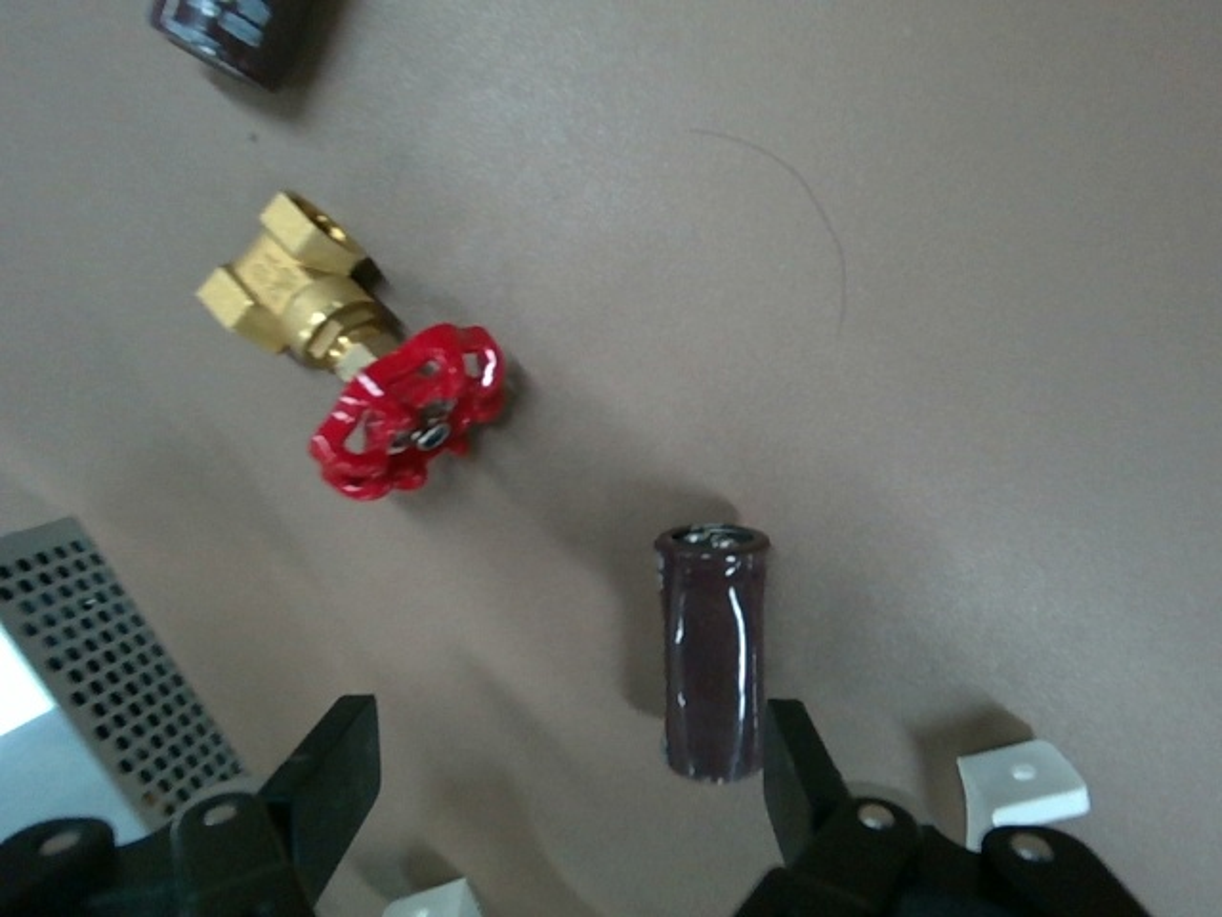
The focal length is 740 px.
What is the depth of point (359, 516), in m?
0.209
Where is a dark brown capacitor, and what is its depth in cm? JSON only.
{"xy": [249, 39], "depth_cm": 16.8}
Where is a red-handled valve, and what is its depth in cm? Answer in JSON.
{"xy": [405, 411], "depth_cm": 15.9}
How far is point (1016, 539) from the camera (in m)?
0.204
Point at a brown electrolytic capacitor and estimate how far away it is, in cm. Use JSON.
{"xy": [711, 564], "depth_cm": 18.3}
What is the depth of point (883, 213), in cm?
19.1
